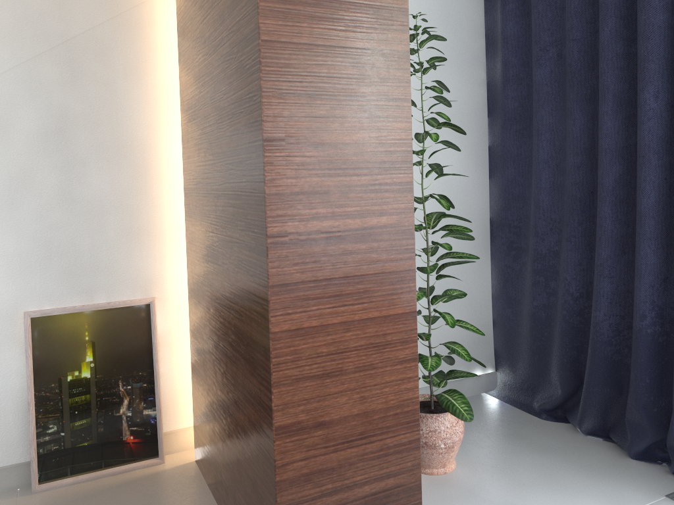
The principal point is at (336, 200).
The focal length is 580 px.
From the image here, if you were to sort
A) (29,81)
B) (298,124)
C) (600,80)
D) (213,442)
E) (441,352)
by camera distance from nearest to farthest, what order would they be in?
(298,124)
(213,442)
(29,81)
(600,80)
(441,352)

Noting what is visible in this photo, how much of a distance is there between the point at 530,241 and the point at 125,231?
190 centimetres

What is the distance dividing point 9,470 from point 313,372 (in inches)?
60.1

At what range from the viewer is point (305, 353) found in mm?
1553

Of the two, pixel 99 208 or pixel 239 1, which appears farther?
pixel 99 208

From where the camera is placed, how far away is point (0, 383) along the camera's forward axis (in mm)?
2260

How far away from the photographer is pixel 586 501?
6.82 feet

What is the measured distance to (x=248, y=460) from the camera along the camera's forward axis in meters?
1.74

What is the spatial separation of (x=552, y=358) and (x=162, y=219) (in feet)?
6.38

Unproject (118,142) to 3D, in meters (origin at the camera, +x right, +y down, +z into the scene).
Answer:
(-0.92, -0.24, 2.43)

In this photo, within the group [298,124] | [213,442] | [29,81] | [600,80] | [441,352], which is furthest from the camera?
[441,352]

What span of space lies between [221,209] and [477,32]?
1.88 m

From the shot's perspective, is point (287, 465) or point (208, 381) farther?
point (208, 381)

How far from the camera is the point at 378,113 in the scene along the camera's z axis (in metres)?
1.64

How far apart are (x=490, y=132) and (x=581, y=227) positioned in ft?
2.48

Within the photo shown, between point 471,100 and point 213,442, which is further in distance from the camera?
point 471,100

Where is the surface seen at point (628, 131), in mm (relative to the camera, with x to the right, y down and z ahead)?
(1209, -286, 2414)

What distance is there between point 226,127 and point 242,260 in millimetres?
418

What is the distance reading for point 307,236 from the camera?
1550mm

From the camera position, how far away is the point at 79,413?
92.3 inches

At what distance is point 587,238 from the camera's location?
2607 mm

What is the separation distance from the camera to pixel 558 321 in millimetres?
2723

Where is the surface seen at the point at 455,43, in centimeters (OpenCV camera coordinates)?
(62, -82, 303)
